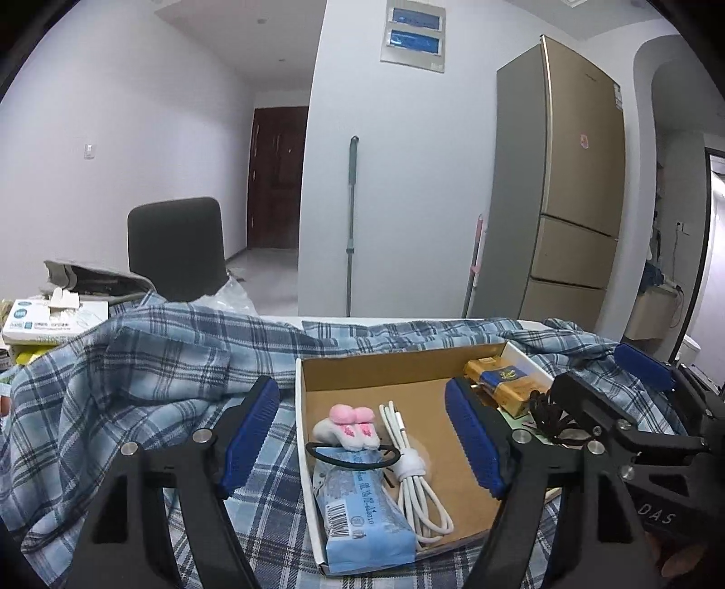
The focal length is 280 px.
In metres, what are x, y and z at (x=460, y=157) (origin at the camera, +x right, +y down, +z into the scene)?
(0.490, -0.740, 1.185)

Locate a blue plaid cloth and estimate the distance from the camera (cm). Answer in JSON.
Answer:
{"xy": [136, 363], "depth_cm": 17.4}

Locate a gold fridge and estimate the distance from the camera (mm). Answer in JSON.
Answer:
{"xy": [567, 181], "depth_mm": 767}

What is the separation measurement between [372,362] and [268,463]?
134 mm

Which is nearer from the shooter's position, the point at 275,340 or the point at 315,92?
the point at 275,340

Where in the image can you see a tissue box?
[55, 317]

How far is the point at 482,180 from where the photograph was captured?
1.227 metres

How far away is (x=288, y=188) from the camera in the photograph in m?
3.578

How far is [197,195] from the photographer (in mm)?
2240

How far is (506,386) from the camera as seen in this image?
234 millimetres

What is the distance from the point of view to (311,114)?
3.550 feet

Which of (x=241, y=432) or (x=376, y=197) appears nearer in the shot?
(x=241, y=432)

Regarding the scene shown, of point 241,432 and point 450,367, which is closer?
point 241,432

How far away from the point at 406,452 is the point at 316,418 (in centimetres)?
9.6

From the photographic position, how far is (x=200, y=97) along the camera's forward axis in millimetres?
1740

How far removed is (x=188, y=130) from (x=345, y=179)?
185.1cm

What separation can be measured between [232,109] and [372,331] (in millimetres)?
3544

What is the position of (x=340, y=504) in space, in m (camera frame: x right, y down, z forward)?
(-0.010, 0.094, 0.107)

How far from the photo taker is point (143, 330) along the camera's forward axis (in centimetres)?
17.4

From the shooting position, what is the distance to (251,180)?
11.519 feet
